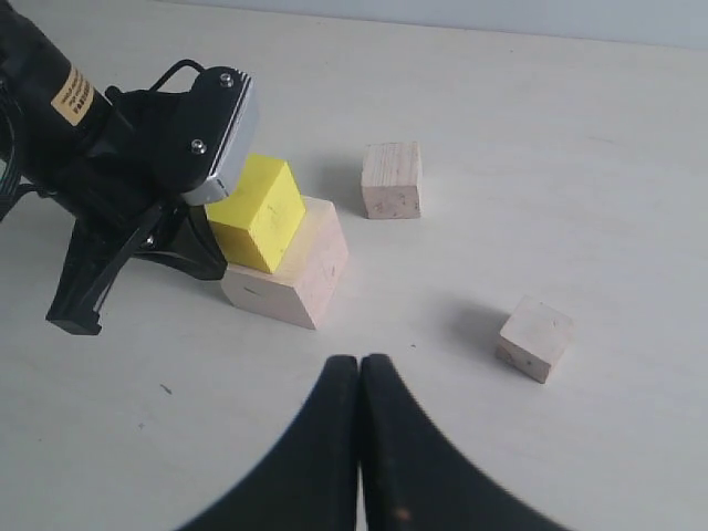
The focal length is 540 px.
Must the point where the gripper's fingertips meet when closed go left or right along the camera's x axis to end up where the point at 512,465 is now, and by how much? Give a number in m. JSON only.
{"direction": "right", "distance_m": 0.108}

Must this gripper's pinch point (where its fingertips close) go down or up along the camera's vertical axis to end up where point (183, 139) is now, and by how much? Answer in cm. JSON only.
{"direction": "up", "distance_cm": 8.6}

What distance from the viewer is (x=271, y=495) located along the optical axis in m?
0.068

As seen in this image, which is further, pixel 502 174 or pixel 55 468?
pixel 502 174

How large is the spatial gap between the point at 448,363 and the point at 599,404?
10.7 centimetres

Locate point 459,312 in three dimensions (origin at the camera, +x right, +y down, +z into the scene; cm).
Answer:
(8.8, 5.6, 44.4)

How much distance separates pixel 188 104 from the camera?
0.281 m

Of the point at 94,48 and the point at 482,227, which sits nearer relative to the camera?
the point at 482,227

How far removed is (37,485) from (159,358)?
5.00 inches

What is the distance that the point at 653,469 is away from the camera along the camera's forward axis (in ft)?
1.184

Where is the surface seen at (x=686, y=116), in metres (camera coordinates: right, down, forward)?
(0.312, -0.119, 0.514)

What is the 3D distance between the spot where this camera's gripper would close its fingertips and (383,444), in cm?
3.9

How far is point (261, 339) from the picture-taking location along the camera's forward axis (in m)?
0.462

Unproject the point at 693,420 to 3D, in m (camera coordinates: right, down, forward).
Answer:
(0.231, 0.120, 0.372)

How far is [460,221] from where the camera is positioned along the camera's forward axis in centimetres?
49.2

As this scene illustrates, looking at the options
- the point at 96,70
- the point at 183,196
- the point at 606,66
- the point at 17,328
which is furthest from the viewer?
the point at 96,70

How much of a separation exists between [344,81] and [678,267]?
384mm

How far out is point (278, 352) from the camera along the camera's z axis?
0.452 m

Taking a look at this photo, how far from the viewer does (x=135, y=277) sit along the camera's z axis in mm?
519

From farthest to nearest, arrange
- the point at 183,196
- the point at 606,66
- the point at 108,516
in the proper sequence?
the point at 606,66 → the point at 108,516 → the point at 183,196

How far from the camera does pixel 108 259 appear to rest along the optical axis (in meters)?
0.292

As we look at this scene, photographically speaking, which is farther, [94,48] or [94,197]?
[94,48]

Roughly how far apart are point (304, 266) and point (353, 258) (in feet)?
0.312

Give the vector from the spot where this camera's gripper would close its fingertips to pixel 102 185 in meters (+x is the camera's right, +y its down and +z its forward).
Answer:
(-0.130, -0.064, 0.163)

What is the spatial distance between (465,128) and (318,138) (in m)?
0.153

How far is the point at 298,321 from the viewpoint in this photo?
0.452m

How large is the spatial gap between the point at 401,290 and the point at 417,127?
190 mm
